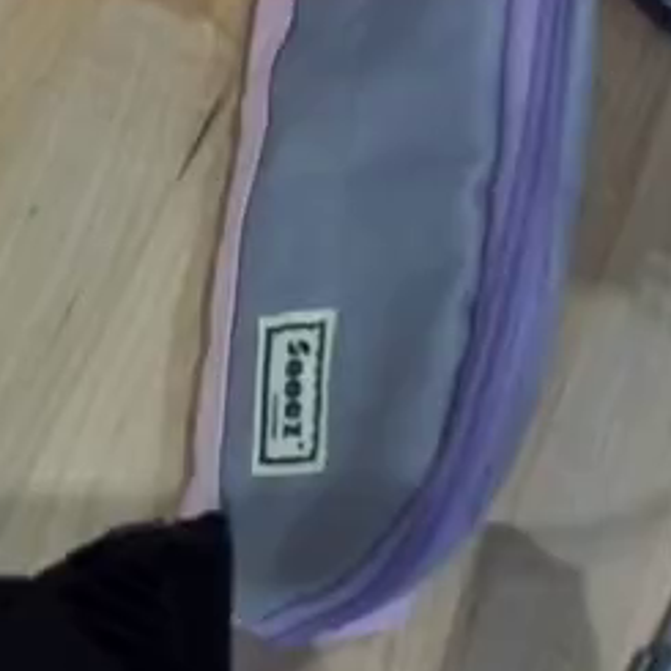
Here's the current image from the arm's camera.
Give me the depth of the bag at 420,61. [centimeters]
23.1 centimeters.

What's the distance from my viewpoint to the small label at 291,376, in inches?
9.1 inches.

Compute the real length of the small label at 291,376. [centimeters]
3.9 centimeters.

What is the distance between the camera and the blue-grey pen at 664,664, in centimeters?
29.6 centimeters.

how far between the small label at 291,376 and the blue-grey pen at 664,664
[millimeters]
154 millimeters.

